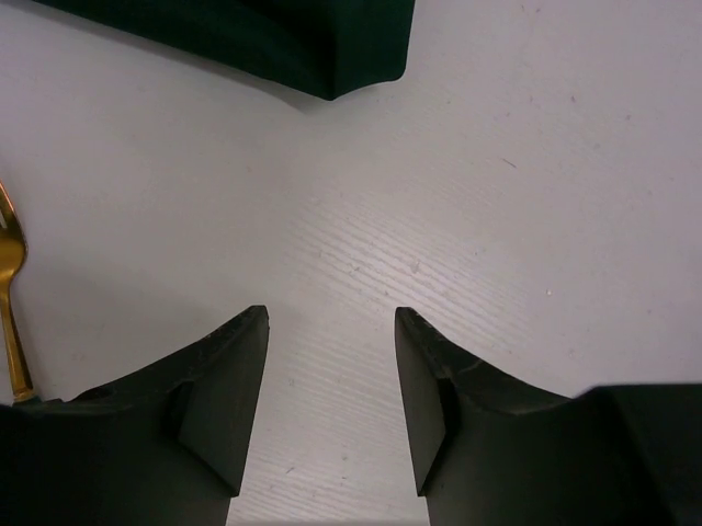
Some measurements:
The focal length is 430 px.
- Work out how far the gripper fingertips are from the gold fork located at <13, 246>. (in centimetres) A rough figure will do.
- 15 cm
